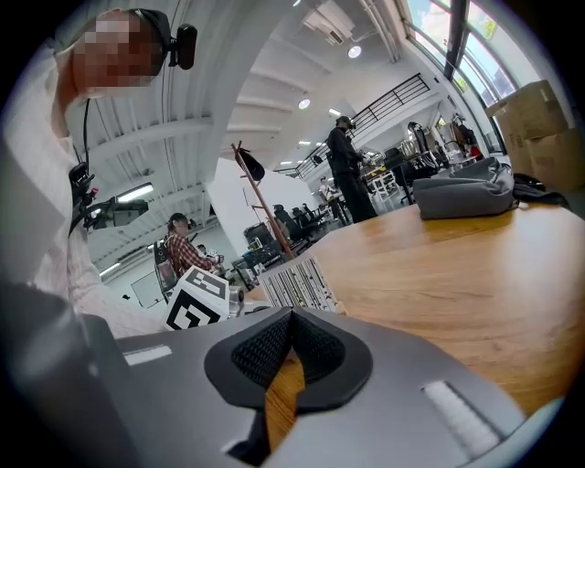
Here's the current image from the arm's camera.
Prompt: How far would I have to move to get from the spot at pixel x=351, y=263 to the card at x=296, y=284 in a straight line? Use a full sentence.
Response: The card at x=296, y=284 lies at a distance from the spot at pixel x=351, y=263 of about 26.5 centimeters.

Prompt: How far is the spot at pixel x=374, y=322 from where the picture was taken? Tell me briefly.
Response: The spot at pixel x=374, y=322 sits 17.3 centimeters from the camera.

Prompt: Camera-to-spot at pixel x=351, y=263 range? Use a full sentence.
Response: The image puts the spot at pixel x=351, y=263 at a depth of 39.2 centimeters.

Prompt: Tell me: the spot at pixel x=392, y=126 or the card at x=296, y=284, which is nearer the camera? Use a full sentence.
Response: Of the card at x=296, y=284 and the spot at pixel x=392, y=126, the one nearer the lens is the card at x=296, y=284.

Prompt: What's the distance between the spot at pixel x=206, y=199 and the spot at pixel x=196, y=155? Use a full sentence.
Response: Going straight from the spot at pixel x=206, y=199 to the spot at pixel x=196, y=155 covers 157.2 centimeters.

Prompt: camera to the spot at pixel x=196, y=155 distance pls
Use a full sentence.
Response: The spot at pixel x=196, y=155 appears at a camera distance of 202.8 centimeters.

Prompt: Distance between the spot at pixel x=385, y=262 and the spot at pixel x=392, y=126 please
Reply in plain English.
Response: Straight-line distance, the spot at pixel x=385, y=262 to the spot at pixel x=392, y=126: 629.5 centimeters.

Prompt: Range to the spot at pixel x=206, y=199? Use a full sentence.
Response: The image puts the spot at pixel x=206, y=199 at a depth of 339.5 centimeters.

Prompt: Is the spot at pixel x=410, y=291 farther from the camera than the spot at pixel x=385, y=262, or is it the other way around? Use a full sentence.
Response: From the camera's viewpoint, the farther of the spot at pixel x=410, y=291 and the spot at pixel x=385, y=262 is the spot at pixel x=385, y=262.

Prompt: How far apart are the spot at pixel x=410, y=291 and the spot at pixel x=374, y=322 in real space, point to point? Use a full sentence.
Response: The Euclidean distance from the spot at pixel x=410, y=291 to the spot at pixel x=374, y=322 measures 8.4 centimeters.

